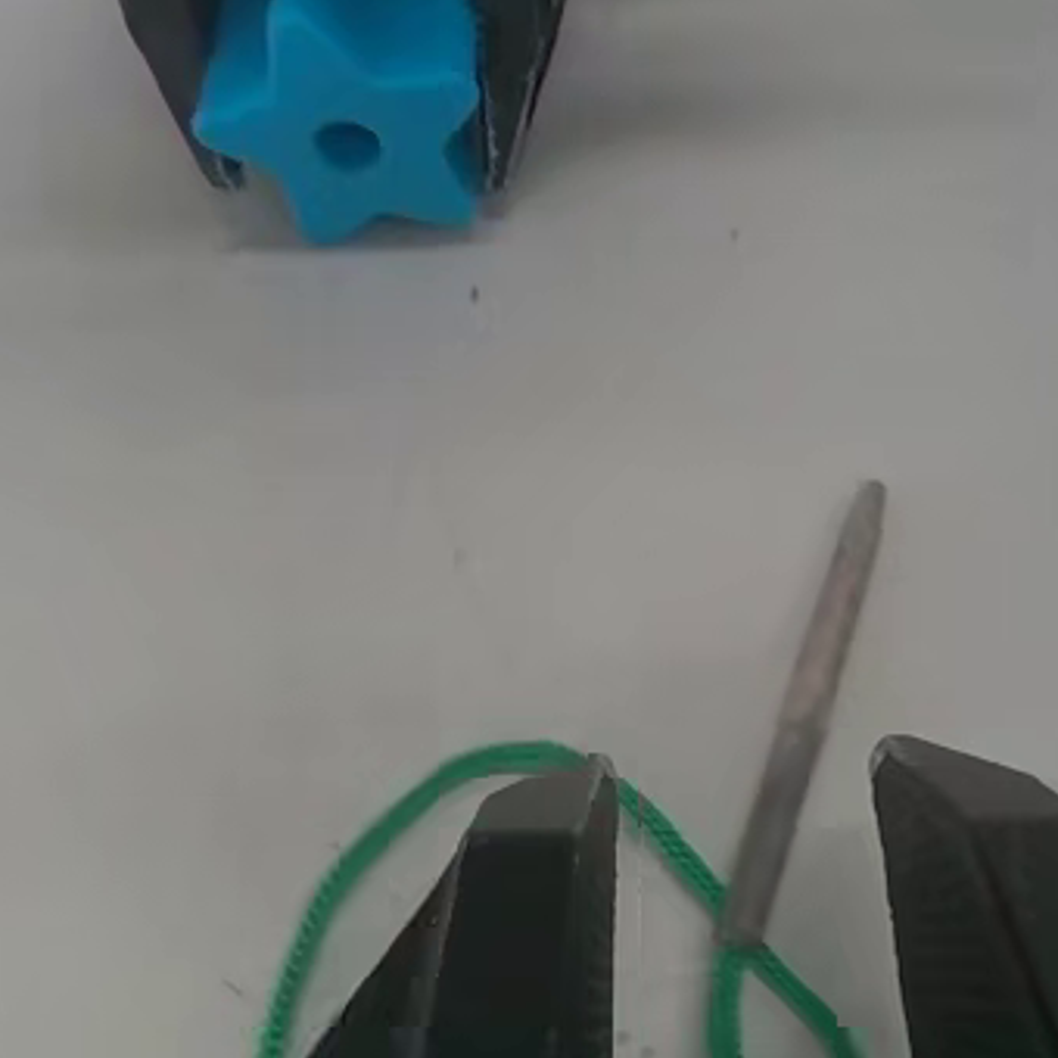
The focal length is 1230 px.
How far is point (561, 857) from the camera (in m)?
0.076
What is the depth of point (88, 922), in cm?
11.2
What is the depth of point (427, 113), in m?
0.135
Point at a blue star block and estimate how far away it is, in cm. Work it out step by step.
Pixel: (343, 63)
Endpoints: (203, 87), (477, 87)
Apparent size = 477 − 203 = 274 px
Real size ≈ 3.1 cm
Depth = focal length × real size / apparent size = 1230 × 3.1 / 274 = 13.9 cm
